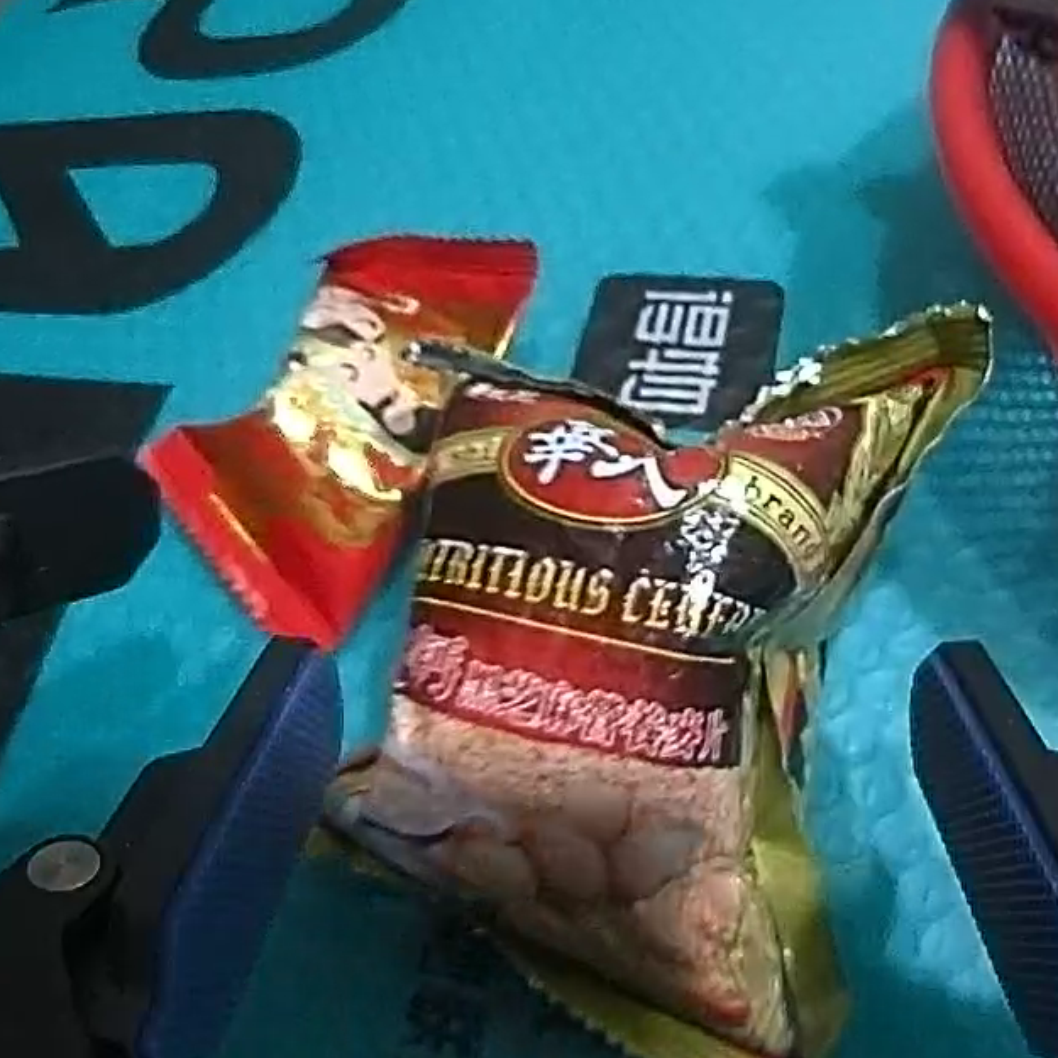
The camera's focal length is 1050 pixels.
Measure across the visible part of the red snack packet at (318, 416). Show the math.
Physical span ~ 7.2 cm
Opposite edges: (227, 585), (416, 237)
Span in the image = sqrt((416 - 227)**2 + (585 - 237)**2) = 396 px
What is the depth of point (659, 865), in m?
0.105
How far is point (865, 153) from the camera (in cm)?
23.0
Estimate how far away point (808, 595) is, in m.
0.118
